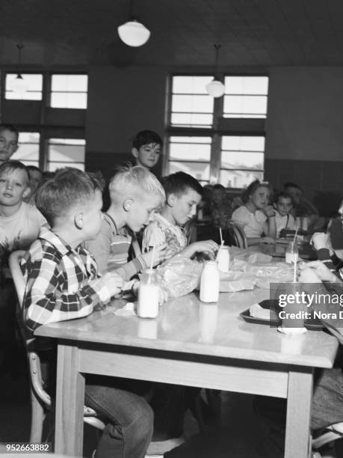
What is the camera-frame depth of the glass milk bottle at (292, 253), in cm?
305.3
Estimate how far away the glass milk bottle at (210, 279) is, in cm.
199.9
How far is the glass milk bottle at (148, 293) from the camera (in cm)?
166.7
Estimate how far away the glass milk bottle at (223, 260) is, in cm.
258.0
